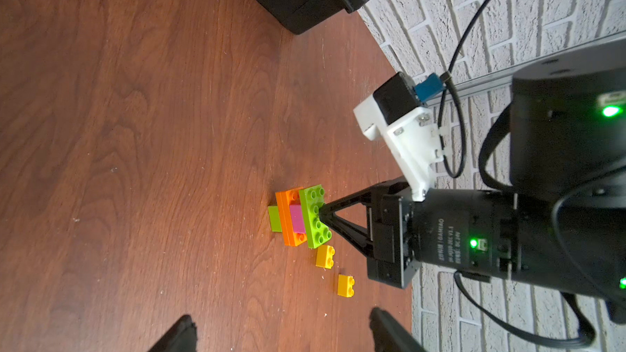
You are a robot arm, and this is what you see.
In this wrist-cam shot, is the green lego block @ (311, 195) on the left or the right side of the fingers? I'm going with right.
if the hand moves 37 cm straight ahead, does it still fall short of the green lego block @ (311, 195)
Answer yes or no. No.
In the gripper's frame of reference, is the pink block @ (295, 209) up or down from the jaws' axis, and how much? For the arm to point straight at the pink block @ (295, 209), its up/down shift in gripper coordinates is 2.4 in down.
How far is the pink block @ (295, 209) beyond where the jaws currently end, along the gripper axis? It's 6.9 in.
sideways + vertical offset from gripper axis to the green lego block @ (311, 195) Move 1.1 in to the right and 1.8 in down.
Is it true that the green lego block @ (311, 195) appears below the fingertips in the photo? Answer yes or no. No.
